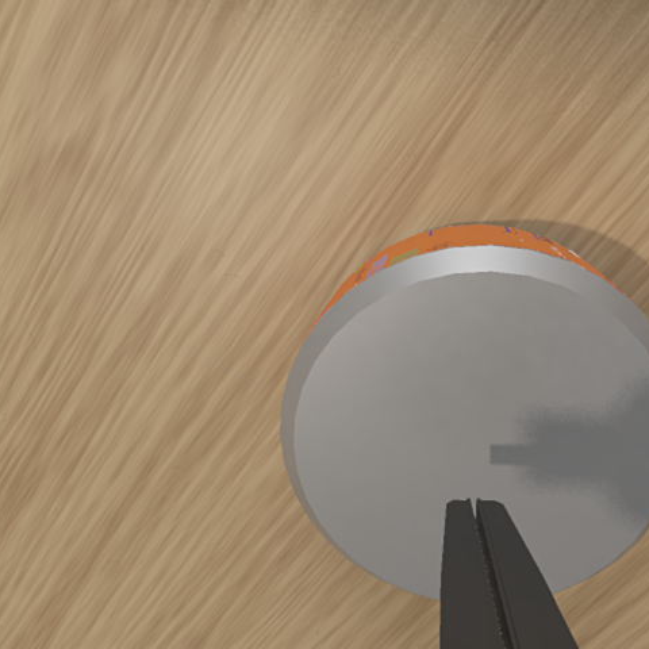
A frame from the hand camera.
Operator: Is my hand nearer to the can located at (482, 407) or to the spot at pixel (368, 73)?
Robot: can located at (482, 407)
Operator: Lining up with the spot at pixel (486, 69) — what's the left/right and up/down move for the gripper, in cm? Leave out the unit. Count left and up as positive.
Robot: -0.6, +7.7
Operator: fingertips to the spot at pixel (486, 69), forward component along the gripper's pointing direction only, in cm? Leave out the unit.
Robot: 5.1
